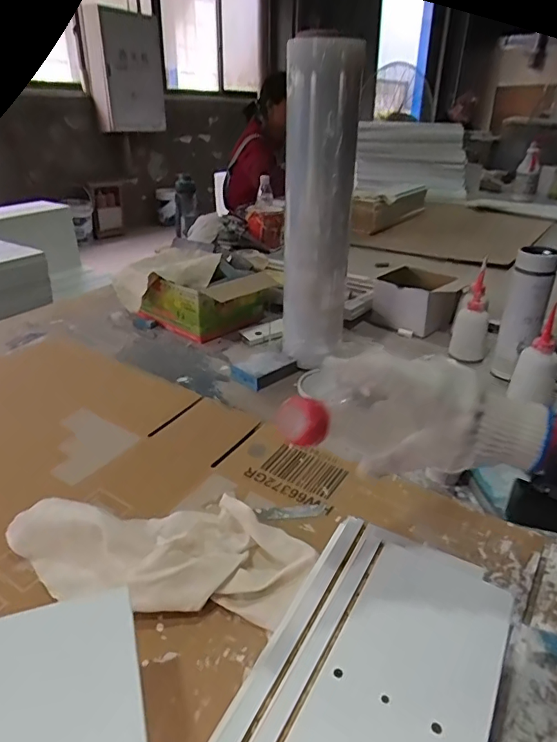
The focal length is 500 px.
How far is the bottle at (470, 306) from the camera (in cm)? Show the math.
Edges: (484, 258), (471, 363)
Real span ≈ 20.1 cm
Span in the image = √((484 − 471)² + (363 − 258)²) = 106 px
Depth = focal length × real span / span in the image = 500 × 20.1 / 106 = 94.8 cm
